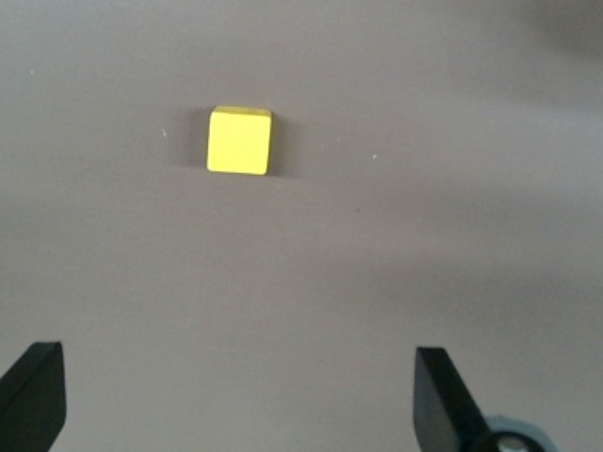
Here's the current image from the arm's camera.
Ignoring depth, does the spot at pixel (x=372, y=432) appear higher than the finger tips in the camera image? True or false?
False.
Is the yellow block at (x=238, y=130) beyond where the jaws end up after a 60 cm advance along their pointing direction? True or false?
False.
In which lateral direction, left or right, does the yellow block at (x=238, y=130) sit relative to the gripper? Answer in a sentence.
To grasp the yellow block at (x=238, y=130), the jaws have to slide left.
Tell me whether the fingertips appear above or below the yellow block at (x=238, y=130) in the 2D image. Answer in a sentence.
The fingertips appear below the yellow block at (x=238, y=130) in the 2D image.
